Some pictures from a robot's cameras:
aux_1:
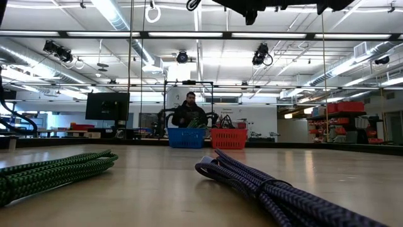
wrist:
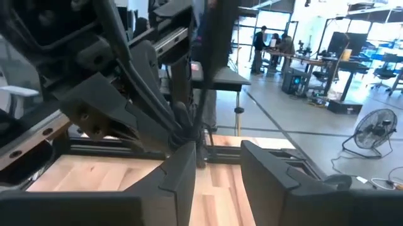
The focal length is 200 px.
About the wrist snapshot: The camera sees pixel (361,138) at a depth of 100.2in.
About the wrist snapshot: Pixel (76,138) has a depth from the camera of 24.7in.
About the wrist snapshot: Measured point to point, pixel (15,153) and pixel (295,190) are 6.0in apart.
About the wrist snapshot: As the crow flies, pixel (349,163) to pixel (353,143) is 24.1in.
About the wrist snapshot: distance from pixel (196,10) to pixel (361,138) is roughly 124.2in
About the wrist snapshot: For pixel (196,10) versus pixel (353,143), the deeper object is pixel (353,143).
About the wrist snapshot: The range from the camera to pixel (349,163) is 91.2in.
